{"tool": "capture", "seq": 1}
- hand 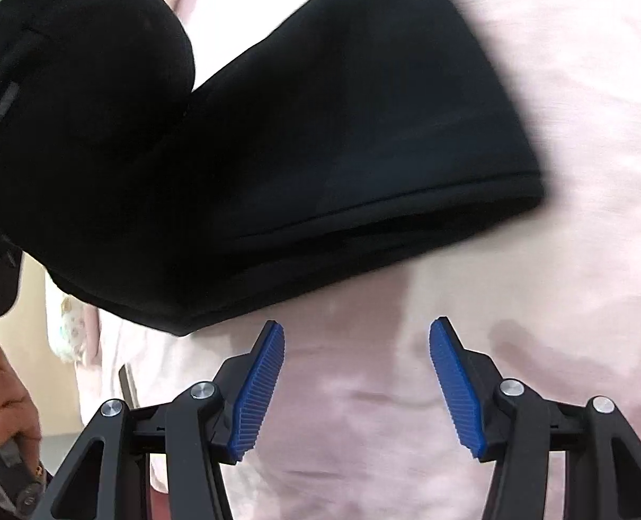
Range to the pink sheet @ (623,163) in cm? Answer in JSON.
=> {"estimate_cm": 9.5}
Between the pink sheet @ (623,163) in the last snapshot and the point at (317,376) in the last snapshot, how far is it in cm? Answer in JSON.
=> {"estimate_cm": 21.3}
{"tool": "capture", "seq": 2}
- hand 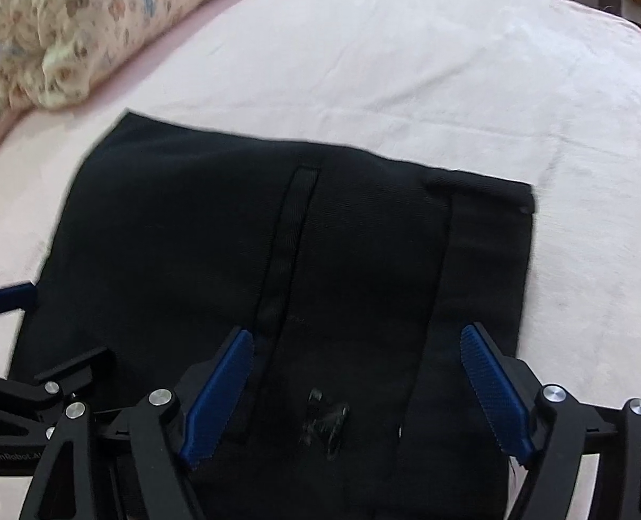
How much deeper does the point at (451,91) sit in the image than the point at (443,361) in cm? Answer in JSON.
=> {"estimate_cm": 14.0}
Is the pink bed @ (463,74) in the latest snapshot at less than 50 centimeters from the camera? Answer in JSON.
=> {"estimate": true}
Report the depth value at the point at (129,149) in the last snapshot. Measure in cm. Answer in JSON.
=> {"estimate_cm": 18.5}
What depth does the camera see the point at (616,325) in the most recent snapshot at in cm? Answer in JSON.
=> {"estimate_cm": 13.7}
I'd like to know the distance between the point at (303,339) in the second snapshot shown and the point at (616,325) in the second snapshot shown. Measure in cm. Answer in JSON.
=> {"estimate_cm": 18.7}
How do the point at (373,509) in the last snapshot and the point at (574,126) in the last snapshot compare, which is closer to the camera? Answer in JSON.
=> {"estimate": "point at (373,509) in the last snapshot"}
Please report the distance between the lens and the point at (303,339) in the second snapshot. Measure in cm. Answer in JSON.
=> {"estimate_cm": 13.2}
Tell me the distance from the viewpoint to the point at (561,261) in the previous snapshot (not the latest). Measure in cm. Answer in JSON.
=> {"estimate_cm": 11.7}
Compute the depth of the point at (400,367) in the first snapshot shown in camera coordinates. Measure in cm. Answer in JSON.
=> {"estimate_cm": 16.9}
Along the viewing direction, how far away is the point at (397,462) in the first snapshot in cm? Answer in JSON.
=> {"estimate_cm": 16.5}
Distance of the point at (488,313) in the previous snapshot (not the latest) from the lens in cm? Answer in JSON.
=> {"estimate_cm": 14.0}
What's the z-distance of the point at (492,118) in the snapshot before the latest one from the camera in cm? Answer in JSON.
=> {"estimate_cm": 13.0}
